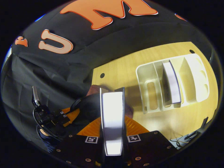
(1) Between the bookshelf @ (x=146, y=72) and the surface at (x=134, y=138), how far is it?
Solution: approximately 34.3 cm
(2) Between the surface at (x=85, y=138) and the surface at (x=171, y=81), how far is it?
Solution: approximately 26.0 cm
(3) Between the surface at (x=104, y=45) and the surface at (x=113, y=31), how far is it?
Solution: approximately 13.4 cm
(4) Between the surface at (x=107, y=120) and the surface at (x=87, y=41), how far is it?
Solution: approximately 46.1 cm
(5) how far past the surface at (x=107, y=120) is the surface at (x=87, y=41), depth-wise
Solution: approximately 25.4 cm
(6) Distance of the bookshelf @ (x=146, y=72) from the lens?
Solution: approximately 34.0 cm
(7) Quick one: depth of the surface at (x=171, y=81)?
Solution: approximately 17.9 cm
